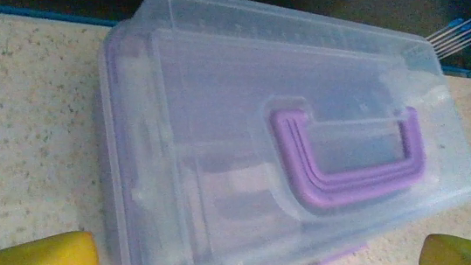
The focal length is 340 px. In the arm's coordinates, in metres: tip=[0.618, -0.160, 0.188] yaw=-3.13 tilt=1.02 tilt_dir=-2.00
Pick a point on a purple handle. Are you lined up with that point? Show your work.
Purple handle: pixel (321, 190)
Spot straight below the gripper: (156, 259)
Offset right in the picture ≈ 0.068 m
Offset up in the picture ≈ 0.034 m
Picture right, in the arm's axes = (cos(yaw), sin(yaw)) = (cos(-3.13), sin(-3.13)) = (-1.000, -0.012)
Picture up, in the arm's axes = (-sin(yaw), cos(yaw)) = (0.012, -1.000)
Move = offset right * picture right + offset up * picture up = 0.068 * (-1.000, -0.012) + 0.034 * (0.012, -1.000) = (-0.068, -0.035) m
Target = tip + move = (0.618, -0.160) + (-0.068, -0.035) = (0.550, -0.195) m
Length of the move = sqrt((-0.068)^2 + (-0.035)^2) = 0.076 m
Lined up (within 0.02 m)? 0.076 >= 0.02, so no
